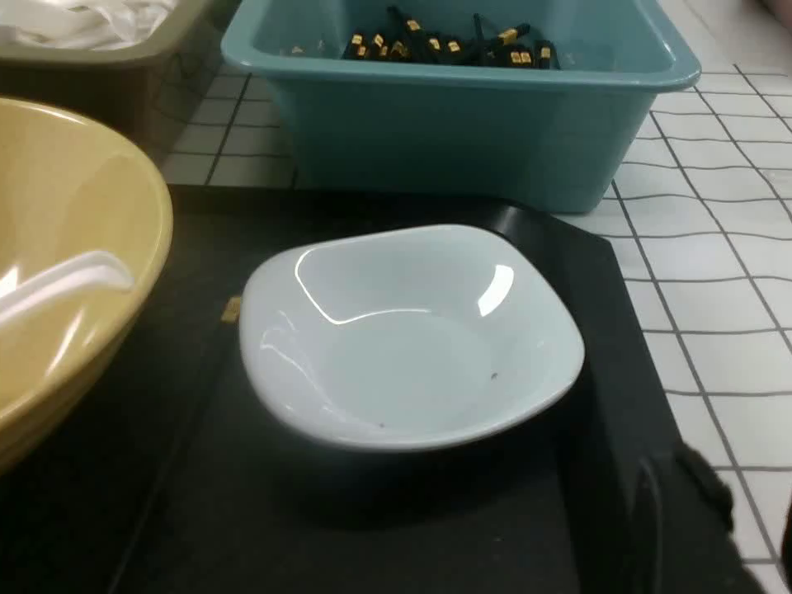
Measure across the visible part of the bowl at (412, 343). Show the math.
Actual size: about 13.0 cm
Edge pixels: (245, 366), (570, 315)
Size in the image = sqrt((570 - 245)^2 + (366 - 315)^2) = 329 px
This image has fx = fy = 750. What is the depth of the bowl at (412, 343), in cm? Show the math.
Depth = focal length * actual size / size in the image = 750 * 13.0 / 329 = 29.6 cm
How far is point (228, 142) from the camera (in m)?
0.480
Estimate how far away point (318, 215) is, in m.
0.413
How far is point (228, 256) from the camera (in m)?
0.382
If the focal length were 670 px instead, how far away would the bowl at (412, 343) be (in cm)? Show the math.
Depth = focal length * actual size / size in the image = 670 * 13.0 / 329 = 26.5 cm
